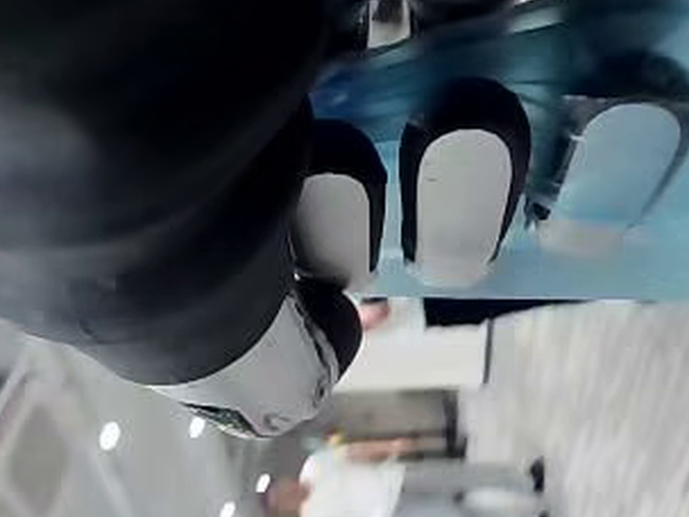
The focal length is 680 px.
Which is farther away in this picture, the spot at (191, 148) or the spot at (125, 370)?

the spot at (125, 370)

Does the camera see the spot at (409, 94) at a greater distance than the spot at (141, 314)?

yes

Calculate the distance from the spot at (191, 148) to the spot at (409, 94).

about 60 millimetres

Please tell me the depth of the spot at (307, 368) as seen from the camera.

about 108 millimetres

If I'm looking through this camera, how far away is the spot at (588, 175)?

about 114 millimetres

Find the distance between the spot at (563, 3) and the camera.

about 102 millimetres

